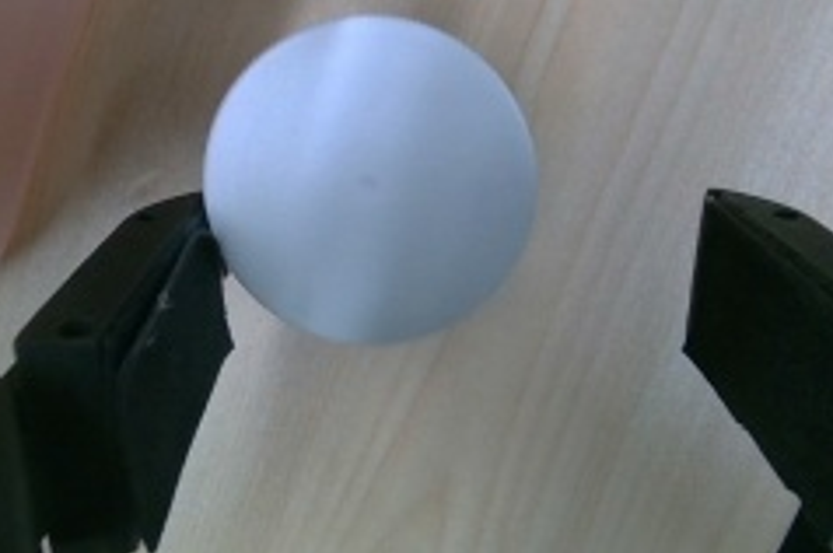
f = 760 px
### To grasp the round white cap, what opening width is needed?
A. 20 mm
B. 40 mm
B

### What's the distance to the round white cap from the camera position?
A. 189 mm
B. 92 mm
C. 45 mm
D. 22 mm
B

